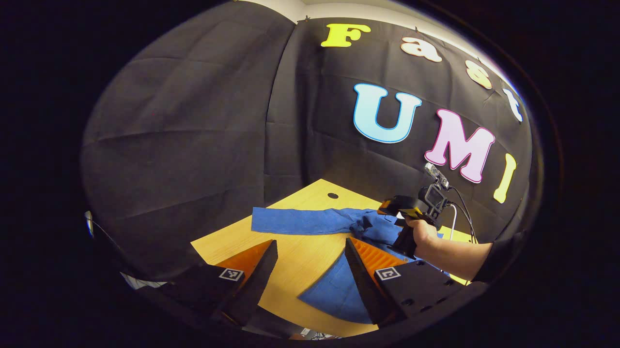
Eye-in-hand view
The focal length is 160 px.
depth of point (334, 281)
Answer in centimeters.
26.5 centimeters
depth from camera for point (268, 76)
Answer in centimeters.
65.3 centimeters
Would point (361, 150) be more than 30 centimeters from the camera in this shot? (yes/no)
yes
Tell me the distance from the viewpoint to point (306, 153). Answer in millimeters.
853 millimeters
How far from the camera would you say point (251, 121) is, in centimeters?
71.8 centimeters
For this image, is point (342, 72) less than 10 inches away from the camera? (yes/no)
no
